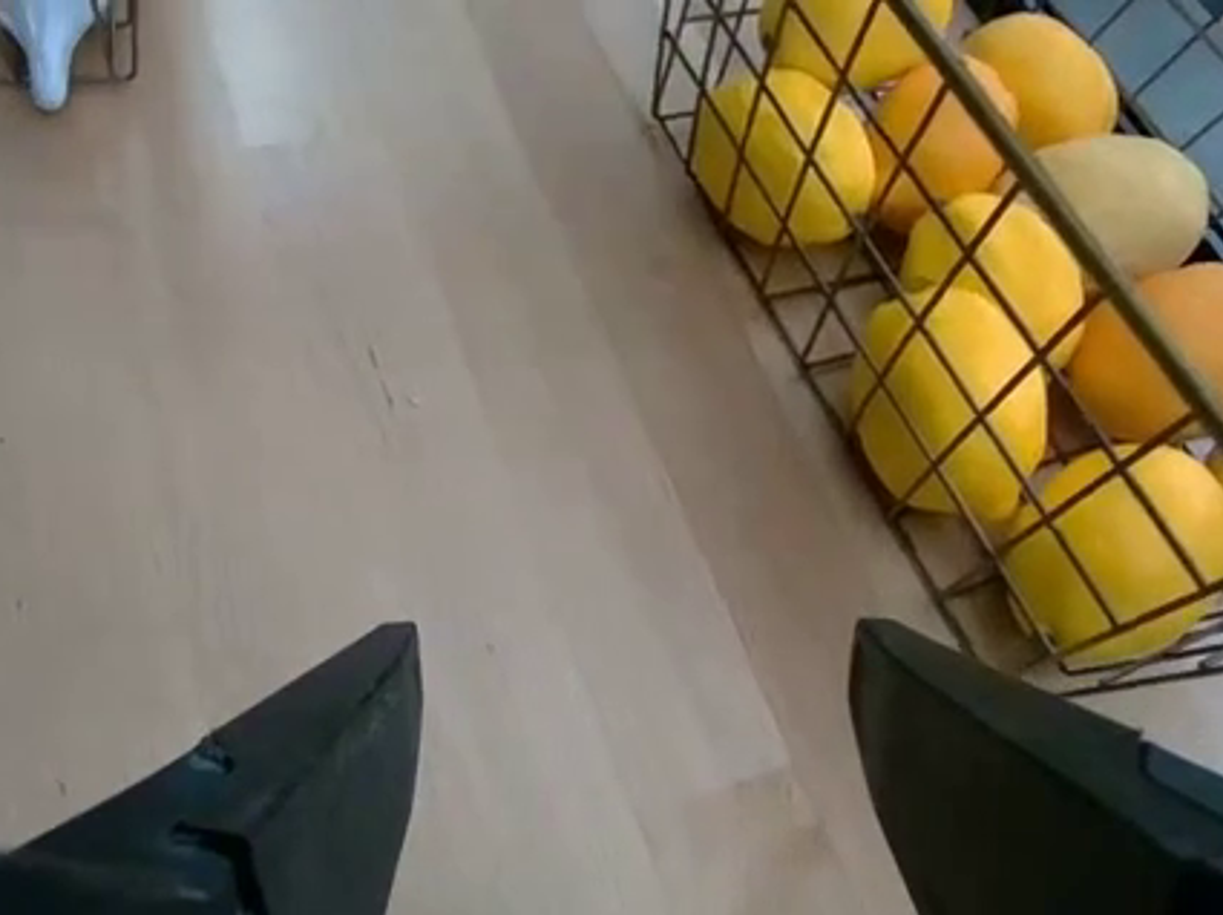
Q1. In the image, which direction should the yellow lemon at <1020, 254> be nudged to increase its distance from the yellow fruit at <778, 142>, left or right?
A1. right

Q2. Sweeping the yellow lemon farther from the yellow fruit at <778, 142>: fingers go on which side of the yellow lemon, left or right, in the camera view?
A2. left

